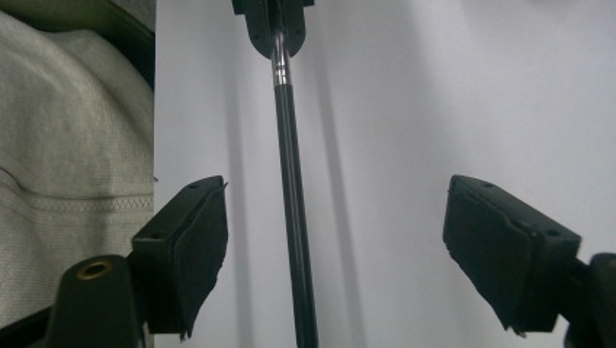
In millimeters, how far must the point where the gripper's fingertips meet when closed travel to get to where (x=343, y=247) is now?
77

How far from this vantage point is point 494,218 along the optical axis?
0.246 feet

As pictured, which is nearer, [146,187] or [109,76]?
[146,187]

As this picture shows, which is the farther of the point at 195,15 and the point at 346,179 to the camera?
the point at 195,15

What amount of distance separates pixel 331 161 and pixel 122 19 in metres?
0.308

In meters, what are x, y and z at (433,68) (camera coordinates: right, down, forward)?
(0.084, -0.071, 0.209)

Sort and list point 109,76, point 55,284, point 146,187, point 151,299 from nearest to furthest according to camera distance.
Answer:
point 151,299 → point 55,284 → point 146,187 → point 109,76

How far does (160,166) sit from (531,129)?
23.2 centimetres

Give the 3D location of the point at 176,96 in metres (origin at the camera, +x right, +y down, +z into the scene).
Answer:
(-0.085, -0.051, 0.205)

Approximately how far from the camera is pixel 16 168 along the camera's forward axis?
16.4 centimetres

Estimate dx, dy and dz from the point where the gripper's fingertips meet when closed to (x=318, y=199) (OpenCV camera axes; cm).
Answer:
(-0.2, 0.6, 7.6)

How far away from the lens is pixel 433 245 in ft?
0.592

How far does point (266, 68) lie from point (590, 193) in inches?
8.42

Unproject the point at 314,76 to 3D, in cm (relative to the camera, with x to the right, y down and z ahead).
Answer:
(0.5, -6.5, 20.8)

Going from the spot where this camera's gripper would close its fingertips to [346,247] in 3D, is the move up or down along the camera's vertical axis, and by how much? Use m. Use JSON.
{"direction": "down", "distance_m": 0.033}

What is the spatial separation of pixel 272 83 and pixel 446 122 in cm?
11.5

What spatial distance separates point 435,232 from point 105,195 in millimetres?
205

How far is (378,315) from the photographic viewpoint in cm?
17.2

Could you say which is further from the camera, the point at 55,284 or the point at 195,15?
the point at 195,15

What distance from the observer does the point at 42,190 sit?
7.21 inches

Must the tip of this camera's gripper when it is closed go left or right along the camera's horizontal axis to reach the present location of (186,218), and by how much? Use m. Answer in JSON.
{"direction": "left", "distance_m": 0.037}

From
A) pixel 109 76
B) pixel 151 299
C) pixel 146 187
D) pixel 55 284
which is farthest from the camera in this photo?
pixel 109 76

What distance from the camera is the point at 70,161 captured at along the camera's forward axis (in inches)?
7.96

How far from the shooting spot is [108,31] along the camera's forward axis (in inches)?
12.78

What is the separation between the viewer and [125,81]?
263 millimetres

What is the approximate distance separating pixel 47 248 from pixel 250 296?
0.387ft

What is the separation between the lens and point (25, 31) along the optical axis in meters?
0.214
